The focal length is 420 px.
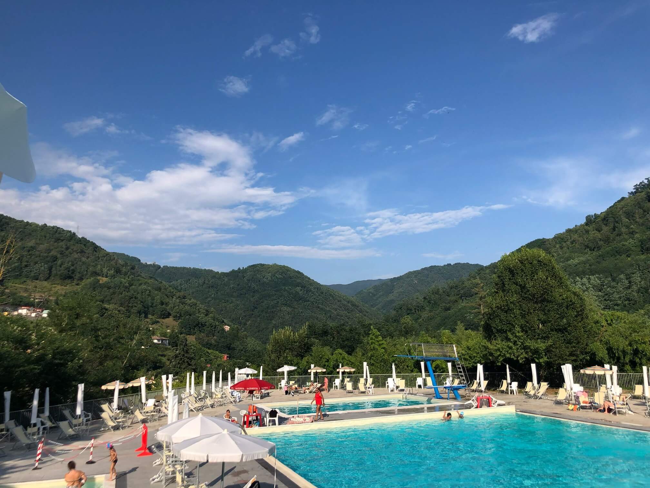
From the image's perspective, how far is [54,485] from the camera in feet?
27.1

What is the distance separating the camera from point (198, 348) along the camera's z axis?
70688mm

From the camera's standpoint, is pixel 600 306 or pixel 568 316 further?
pixel 600 306

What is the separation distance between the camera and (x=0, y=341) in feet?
46.4

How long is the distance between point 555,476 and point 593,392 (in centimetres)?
1354

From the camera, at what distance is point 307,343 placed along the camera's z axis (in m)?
43.2

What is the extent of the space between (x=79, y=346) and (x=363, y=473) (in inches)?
544

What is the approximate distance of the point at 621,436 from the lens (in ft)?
43.6

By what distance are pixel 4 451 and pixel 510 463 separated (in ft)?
45.0

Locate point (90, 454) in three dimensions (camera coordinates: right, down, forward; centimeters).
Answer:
(-570, 511, 1014)

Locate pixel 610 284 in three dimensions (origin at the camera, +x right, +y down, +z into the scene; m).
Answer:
(42.34, 5.95, 61.94)

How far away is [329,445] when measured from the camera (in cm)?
1366

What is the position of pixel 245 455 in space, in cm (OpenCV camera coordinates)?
(-117, 311, 615)

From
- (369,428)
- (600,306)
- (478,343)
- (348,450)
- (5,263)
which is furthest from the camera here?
(600,306)

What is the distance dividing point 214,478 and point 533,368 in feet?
58.4

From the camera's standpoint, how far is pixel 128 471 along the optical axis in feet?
29.5

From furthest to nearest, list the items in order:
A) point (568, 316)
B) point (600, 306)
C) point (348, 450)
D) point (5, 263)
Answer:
point (600, 306), point (568, 316), point (5, 263), point (348, 450)

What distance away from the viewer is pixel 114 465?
26.7 ft

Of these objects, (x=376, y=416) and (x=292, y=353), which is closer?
(x=376, y=416)

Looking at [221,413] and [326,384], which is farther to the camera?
[326,384]

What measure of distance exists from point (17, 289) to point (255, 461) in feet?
280

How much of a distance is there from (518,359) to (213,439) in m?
21.2

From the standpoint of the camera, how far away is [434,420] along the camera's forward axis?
17125 millimetres
